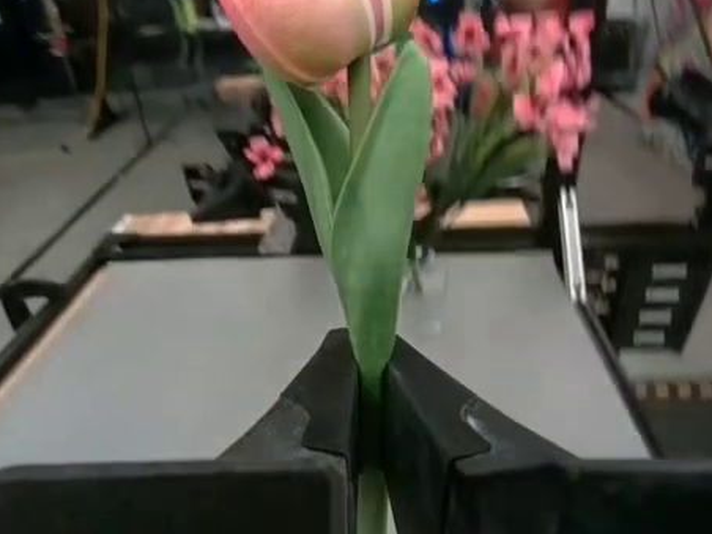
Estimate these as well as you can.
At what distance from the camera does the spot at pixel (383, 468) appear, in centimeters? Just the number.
9.2

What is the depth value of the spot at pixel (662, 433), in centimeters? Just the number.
50.5

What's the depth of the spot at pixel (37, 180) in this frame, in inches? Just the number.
137.3

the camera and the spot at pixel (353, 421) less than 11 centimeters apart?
Yes.

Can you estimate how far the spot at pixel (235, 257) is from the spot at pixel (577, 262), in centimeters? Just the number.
50.5

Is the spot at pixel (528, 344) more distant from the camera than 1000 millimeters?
No.

